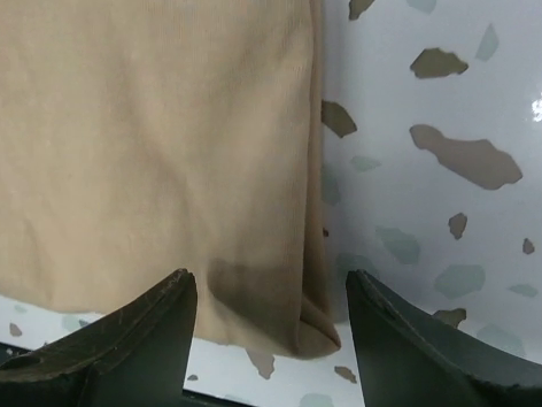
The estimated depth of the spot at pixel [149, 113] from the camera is 13.9 cm.
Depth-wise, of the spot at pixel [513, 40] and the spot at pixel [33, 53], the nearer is the spot at pixel [513, 40].
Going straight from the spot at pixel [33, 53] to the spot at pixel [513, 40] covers 14.1 cm.
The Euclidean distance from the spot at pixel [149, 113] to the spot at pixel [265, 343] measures 8.5 cm.
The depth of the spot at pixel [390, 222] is 13.9 cm.
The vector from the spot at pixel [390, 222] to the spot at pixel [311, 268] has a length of 3.1 cm.
